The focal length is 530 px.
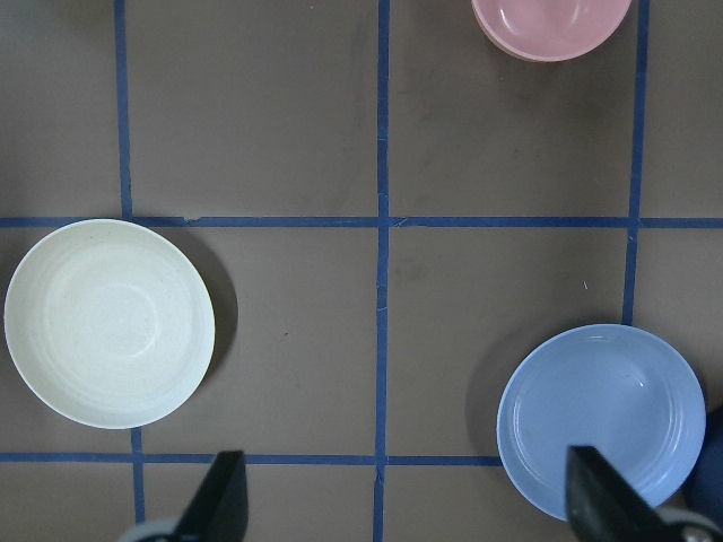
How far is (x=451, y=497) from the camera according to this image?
535mm

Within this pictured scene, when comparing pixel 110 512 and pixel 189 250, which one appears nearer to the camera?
pixel 189 250

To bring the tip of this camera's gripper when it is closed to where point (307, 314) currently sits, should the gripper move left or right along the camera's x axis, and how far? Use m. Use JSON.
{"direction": "left", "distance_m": 0.067}

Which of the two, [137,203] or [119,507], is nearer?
[137,203]

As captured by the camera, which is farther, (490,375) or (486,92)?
(490,375)

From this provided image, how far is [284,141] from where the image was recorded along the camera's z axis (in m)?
0.497

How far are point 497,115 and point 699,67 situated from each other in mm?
191

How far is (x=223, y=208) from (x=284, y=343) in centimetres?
14.4

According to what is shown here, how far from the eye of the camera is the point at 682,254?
503 millimetres

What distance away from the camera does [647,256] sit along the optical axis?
1.652ft

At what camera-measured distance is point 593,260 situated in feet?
1.656

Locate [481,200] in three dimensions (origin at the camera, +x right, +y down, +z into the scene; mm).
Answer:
(112, -67, 500)

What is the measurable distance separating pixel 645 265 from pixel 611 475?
43.6 cm

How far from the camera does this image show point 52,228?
0.510 m

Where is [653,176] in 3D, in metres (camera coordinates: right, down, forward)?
(0.273, -0.089, 0.495)

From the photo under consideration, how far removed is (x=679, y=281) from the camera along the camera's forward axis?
0.506 m

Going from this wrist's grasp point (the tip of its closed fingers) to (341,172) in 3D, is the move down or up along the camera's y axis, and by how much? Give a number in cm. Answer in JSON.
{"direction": "up", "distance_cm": 15.2}

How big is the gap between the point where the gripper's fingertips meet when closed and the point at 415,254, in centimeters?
35.7

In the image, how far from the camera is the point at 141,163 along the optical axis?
50.1 centimetres

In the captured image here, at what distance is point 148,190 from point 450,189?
0.289 m

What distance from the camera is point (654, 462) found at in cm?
51.6

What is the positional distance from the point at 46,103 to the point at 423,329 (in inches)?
16.51

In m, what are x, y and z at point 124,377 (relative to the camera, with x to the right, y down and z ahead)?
(-0.236, 0.105, 0.519)

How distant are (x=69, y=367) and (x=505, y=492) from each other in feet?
1.488

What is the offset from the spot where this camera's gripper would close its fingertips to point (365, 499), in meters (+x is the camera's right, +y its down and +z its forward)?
(-0.010, 0.176, 0.376)
